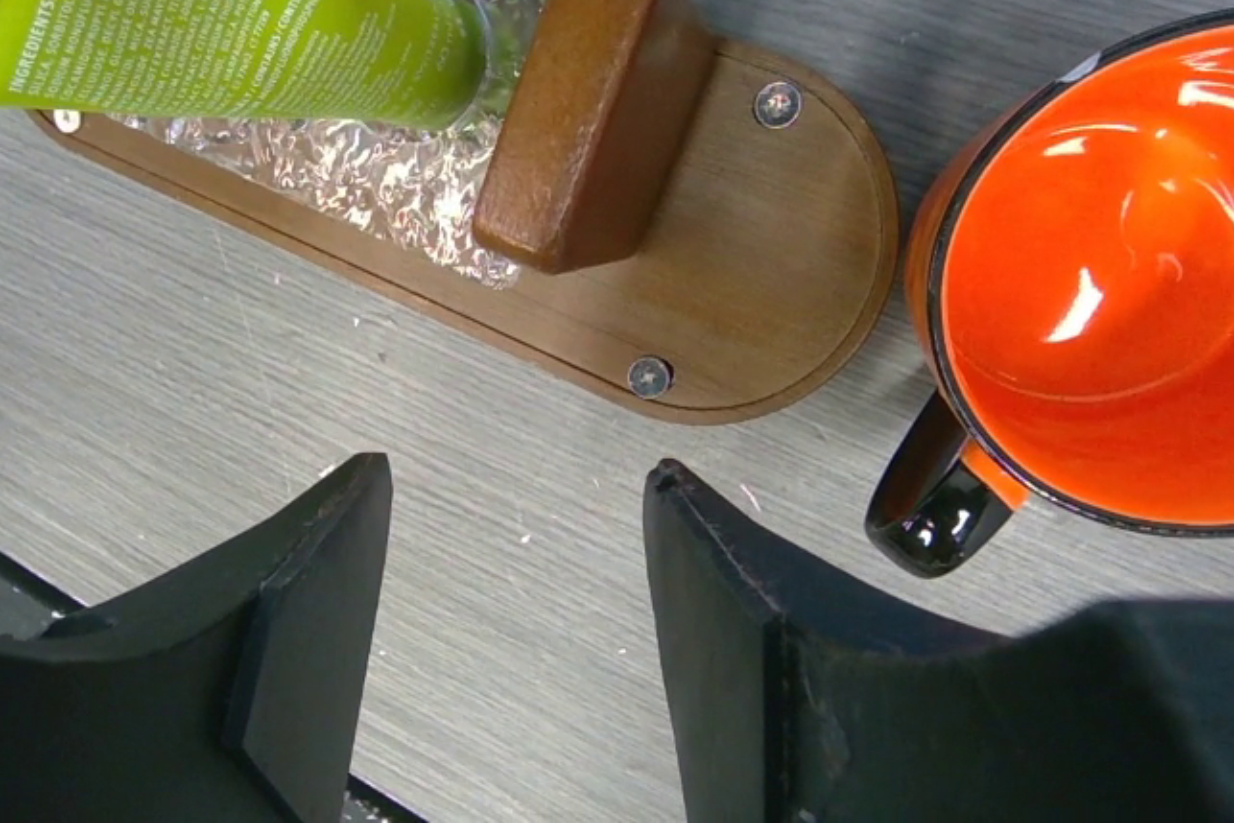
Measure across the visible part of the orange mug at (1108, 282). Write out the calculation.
Actual size ≈ 8.2 cm
Opposite edges: (1108, 50), (1108, 522)
Size in the image = 522 - 50 = 472 px
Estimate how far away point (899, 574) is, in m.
0.25
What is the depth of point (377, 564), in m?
0.14
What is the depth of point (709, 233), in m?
0.22
